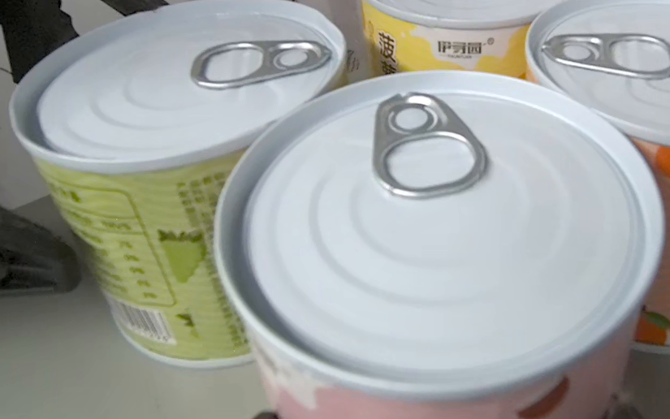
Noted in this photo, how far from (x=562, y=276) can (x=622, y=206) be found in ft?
0.063

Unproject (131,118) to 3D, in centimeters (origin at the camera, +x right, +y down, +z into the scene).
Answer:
(-4.3, -2.0, 13.0)

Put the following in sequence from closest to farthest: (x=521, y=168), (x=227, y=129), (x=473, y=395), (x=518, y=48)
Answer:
1. (x=473, y=395)
2. (x=521, y=168)
3. (x=227, y=129)
4. (x=518, y=48)

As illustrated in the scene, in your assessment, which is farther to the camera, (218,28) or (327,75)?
(218,28)

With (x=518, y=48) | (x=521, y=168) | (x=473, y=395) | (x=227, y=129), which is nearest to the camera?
(x=473, y=395)

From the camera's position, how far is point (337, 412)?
0.264ft

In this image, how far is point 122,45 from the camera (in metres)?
0.156

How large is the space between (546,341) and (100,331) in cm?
13.3

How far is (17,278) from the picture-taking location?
0.471ft

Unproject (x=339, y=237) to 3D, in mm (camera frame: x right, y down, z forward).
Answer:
(2, 4, 93)

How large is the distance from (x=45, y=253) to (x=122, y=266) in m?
0.015

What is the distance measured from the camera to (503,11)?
0.498ft

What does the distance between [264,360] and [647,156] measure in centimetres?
7.9

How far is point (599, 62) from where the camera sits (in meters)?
0.123

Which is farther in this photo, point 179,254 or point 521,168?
point 179,254

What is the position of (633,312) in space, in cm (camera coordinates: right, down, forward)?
(4.3, 1.4, 7.5)

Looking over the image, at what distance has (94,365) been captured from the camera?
0.163m

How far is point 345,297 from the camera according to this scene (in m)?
0.085

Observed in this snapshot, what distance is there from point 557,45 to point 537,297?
3.12 inches

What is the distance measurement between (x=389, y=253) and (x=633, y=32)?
0.318 feet

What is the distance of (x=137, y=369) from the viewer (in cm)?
16.0

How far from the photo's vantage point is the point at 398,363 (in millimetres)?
76
